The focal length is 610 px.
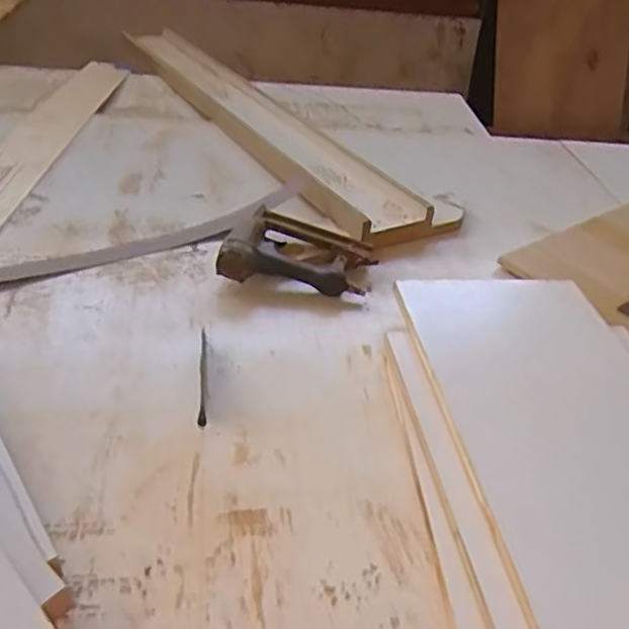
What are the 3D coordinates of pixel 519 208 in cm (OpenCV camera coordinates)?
(47.0, -24.3, 141.1)

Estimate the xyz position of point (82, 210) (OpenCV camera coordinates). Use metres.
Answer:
(-0.398, -0.178, 1.053)

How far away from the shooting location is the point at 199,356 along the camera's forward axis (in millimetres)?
813

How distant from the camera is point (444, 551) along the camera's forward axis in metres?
0.62

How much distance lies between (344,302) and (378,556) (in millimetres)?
422

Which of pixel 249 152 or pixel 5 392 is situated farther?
pixel 249 152

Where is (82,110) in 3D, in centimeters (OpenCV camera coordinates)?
(-52.2, -45.8, 138.2)

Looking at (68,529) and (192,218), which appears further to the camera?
(192,218)

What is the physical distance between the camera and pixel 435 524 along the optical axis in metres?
0.65

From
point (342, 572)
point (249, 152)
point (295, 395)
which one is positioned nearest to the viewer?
point (342, 572)

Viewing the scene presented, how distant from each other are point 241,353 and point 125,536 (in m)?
0.29

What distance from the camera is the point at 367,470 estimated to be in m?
0.70

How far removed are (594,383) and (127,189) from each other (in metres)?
0.85

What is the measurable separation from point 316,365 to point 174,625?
0.37 meters

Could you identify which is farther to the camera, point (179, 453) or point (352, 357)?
point (352, 357)

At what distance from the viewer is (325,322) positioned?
0.91 meters

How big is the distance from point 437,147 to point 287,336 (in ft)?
2.78

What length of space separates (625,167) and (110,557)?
132.6 cm

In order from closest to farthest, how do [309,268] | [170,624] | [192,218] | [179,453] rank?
[170,624] → [179,453] → [309,268] → [192,218]

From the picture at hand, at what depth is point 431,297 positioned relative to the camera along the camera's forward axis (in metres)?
0.88

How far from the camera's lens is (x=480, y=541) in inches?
24.15

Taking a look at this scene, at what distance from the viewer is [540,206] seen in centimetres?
140.9

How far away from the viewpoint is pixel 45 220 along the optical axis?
1021 millimetres
